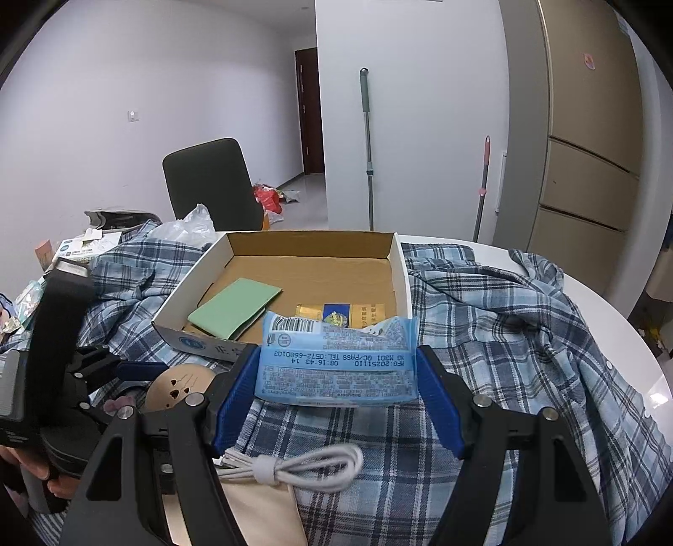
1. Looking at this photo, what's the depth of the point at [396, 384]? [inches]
I'd say 4.0 inches.
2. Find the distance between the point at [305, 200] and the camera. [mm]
Its depth is about 2937 millimeters.
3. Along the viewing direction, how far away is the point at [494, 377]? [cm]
It's roughly 18.8 centimeters from the lens.
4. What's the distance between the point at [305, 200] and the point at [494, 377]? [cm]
I get 297.6 centimeters.
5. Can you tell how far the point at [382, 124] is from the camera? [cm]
Depth: 109.3 centimeters.
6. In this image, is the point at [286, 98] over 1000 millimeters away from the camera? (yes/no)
yes
